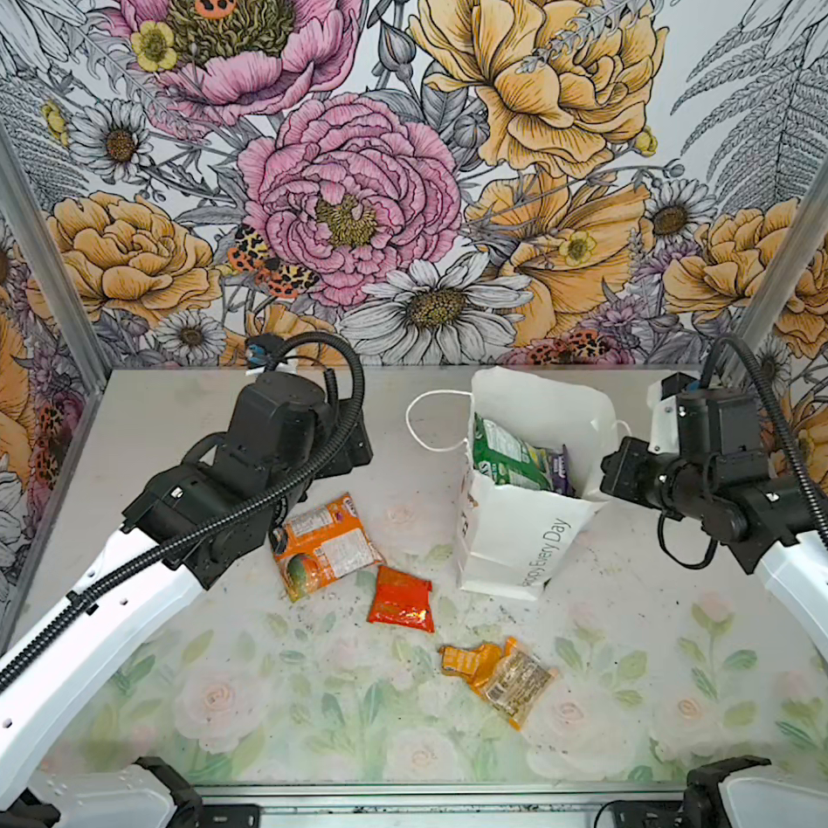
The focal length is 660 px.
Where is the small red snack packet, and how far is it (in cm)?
(396, 598), 92.3 cm
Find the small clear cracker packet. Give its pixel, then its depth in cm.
(518, 680), 85.7 cm
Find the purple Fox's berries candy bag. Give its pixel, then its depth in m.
(563, 485), 0.915 m
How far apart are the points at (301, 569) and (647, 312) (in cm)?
75.5
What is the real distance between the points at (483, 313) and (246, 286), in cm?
41.3
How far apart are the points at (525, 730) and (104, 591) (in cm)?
59.9
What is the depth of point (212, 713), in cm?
84.4
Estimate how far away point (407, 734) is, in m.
0.831
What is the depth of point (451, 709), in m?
0.851
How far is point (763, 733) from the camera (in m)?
0.842
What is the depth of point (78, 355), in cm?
118.6
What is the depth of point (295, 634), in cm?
90.8
